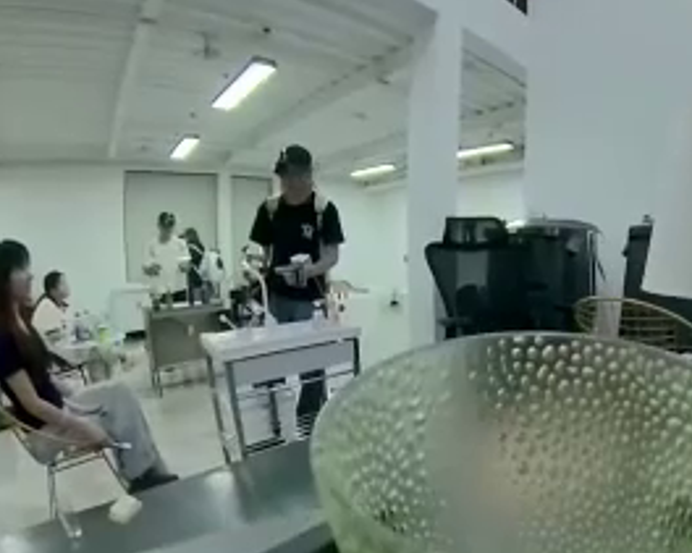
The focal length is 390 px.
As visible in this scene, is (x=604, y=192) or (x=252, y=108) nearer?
(x=604, y=192)

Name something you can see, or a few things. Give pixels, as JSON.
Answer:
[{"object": "green dimpled cup", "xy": [546, 541]}]

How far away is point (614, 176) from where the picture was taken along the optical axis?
86.71 inches

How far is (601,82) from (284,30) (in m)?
2.407

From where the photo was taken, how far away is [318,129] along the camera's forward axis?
5.488m

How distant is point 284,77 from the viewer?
393.6cm

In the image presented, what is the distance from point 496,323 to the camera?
6.046ft

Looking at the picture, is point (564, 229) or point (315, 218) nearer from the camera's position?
point (564, 229)

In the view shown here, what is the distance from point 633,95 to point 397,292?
5.343 metres

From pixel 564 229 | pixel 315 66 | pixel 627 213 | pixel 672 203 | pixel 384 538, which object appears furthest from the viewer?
pixel 315 66

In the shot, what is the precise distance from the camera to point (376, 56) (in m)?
3.402

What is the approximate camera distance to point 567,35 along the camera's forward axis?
96.97 inches

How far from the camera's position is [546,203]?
265.7cm

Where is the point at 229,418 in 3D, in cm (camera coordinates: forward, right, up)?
(209.5, -62.6, -69.9)

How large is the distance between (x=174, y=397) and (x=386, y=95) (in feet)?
11.647

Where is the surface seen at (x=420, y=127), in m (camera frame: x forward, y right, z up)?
(2.362, 0.403, 0.911)

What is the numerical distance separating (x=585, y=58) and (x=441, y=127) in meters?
1.295

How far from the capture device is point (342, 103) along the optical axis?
4.580m
